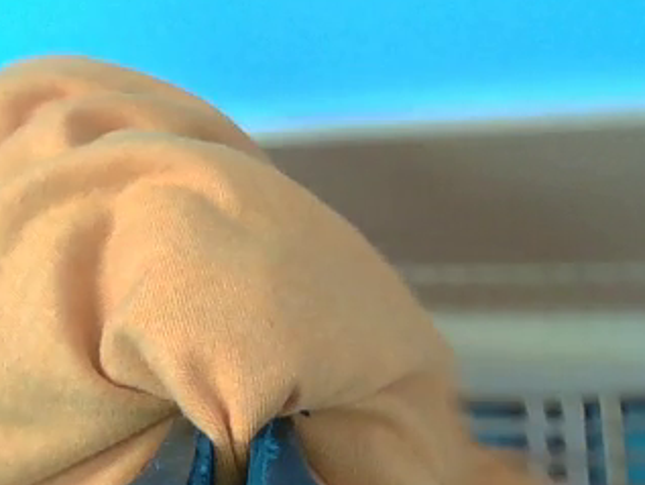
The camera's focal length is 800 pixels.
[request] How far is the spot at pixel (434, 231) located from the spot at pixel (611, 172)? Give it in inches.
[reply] 3.2 inches
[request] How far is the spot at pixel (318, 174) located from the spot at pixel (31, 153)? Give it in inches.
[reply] 7.8 inches
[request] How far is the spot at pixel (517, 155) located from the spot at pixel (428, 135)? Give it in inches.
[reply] 1.5 inches
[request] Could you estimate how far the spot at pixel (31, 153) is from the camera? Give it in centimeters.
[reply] 15.6 centimeters
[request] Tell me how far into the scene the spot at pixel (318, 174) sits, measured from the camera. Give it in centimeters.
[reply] 34.5 centimeters
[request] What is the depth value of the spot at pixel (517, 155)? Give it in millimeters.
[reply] 330 millimeters
